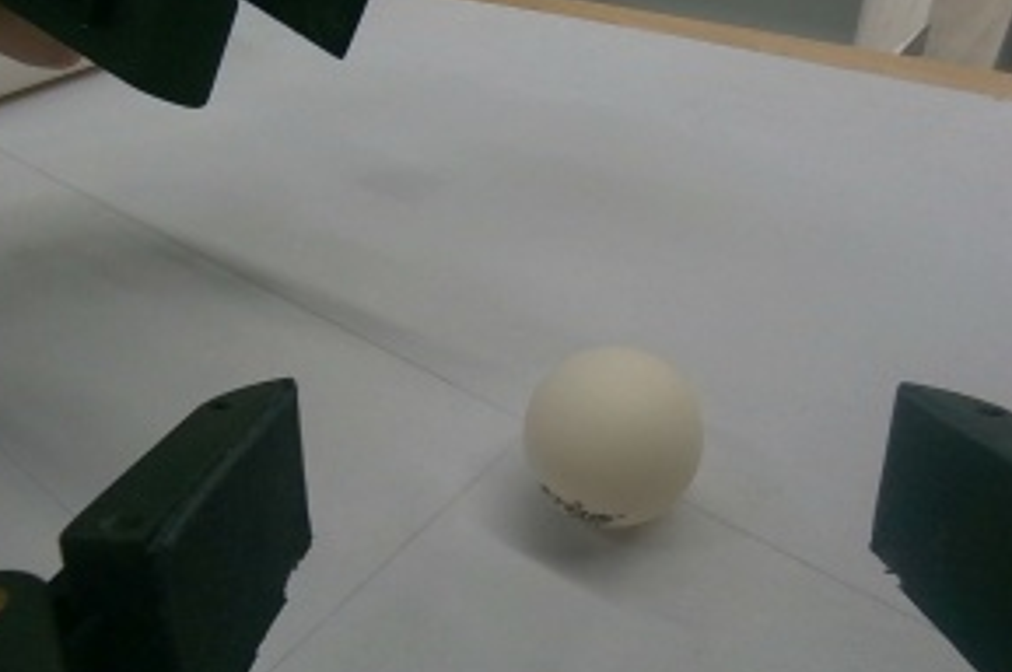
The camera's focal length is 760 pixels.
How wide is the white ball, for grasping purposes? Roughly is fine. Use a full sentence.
The width of the white ball is 37 mm.
